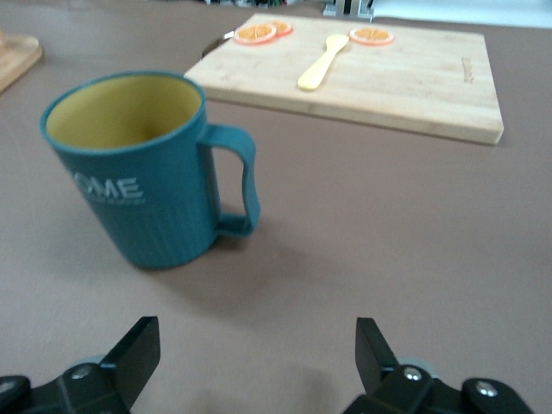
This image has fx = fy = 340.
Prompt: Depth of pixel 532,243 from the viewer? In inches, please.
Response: 8.9 inches.

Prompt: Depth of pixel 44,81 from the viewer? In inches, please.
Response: 16.2 inches.

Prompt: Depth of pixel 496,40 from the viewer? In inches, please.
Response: 18.6 inches.

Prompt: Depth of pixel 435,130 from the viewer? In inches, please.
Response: 12.2 inches.

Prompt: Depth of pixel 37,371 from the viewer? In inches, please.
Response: 6.9 inches.

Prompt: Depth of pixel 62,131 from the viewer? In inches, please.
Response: 7.0 inches.

